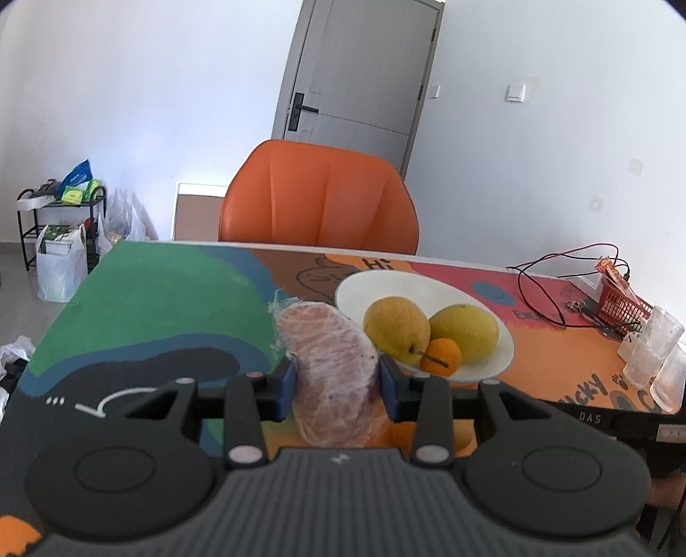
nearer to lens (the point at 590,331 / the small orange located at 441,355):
The small orange located at 441,355
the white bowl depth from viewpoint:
38.6 centimetres
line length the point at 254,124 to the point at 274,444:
179.4 centimetres
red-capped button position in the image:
Not in this picture
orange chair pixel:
319,197
